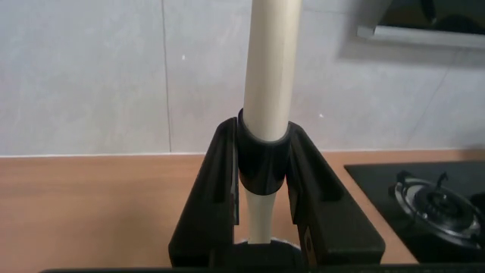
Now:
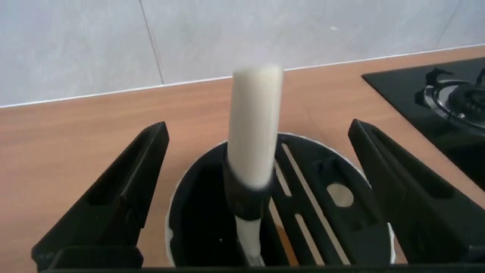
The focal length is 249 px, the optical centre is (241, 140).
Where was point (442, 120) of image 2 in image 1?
[408, 217]
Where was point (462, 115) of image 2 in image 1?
[425, 216]
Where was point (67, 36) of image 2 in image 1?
[98, 106]
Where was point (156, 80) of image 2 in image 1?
[165, 147]
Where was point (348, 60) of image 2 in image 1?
[333, 149]
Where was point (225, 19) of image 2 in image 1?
[233, 108]
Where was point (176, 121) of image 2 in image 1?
[177, 191]
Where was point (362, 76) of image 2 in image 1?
[344, 166]
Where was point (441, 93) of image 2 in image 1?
[408, 191]
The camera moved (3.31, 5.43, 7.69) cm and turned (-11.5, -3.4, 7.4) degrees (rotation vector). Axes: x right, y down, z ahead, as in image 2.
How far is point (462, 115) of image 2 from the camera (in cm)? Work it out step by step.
Same point in image 1: (425, 216)
Lens distortion: small
With the camera's turn undone = (425, 216) rotated by (11.5, 3.4, -7.4) degrees = (448, 141)
Parallax in y = 141 - 115 = 26 px
Pixels from centre = 141 - 140 = 1 px
Depth = (focal length · move down - pixels from centre · move ahead) / parallax = (249 · 5.43 - 1 · 7.69) / 26 = (1352.07 - 7.69) / 26 = 1344.38 / 26 = 51.7 cm
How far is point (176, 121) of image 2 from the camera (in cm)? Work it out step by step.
Same point in image 1: (177, 191)
Lens distortion: small
With the camera's turn undone = (177, 191) rotated by (11.5, 3.4, -7.4) degrees = (197, 147)
Parallax in y = 147 - 121 = 26 px
Pixels from centre = 147 - 140 = 7 px
Depth = (focal length · move down - pixels from centre · move ahead) / parallax = (249 · 5.43 - 7 · 7.69) / 26 = (1352.07 - 53.83) / 26 = 1298.24 / 26 = 49.9 cm
